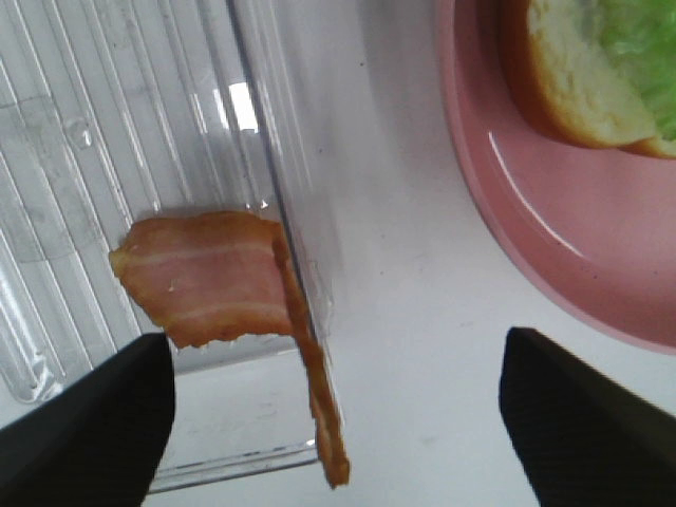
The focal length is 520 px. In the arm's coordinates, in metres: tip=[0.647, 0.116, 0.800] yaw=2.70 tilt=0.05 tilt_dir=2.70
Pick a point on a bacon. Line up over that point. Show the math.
Bacon: pixel (212, 277)
Spot straight below the gripper: (335, 367)
Offset right in the image ≈ -0.039 m
Offset up in the image ≈ -0.007 m (measured in the arm's xy plane; from this camera angle, the point appears above the landing spot)
Image right, in the arm's axes = (cos(yaw), sin(yaw)) = (cos(2.70), sin(2.70)) = (-0.904, 0.427)
Image up, in the arm's axes = (-sin(yaw), cos(yaw)) = (-0.427, -0.904)
Move = offset right × image right + offset up × image up = -0.039 × (-0.904, 0.427) + (-0.007) × (-0.427, -0.904) = (0.038, -0.010) m
New position = tip + move = (0.647, 0.116) + (0.038, -0.010) = (0.685, 0.106) m
Distance to move = √(0.038² + (-0.010)²) = 0.039 m
Lined up before the move (within 0.02 m)? 0.039 ≥ 0.02, so no
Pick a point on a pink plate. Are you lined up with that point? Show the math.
Pink plate: pixel (583, 219)
Spot straight below the gripper: (335, 367)
Offset right in the image ≈ 0.088 m
Offset up in the image ≈ 0.014 m
Image right, in the arm's axes = (cos(yaw), sin(yaw)) = (cos(2.70), sin(2.70)) = (-0.904, 0.427)
Image up, in the arm's axes = (-sin(yaw), cos(yaw)) = (-0.427, -0.904)
Move = offset right × image right + offset up × image up = 0.088 × (-0.904, 0.427) + 0.014 × (-0.427, -0.904) = (-0.086, 0.025) m
New position = tip + move = (0.647, 0.116) + (-0.086, 0.025) = (0.561, 0.141) m
Distance to move = √((-0.086)² + 0.025²) = 0.090 m
Lined up (within 0.02 m)? 0.090 ≥ 0.02, so no
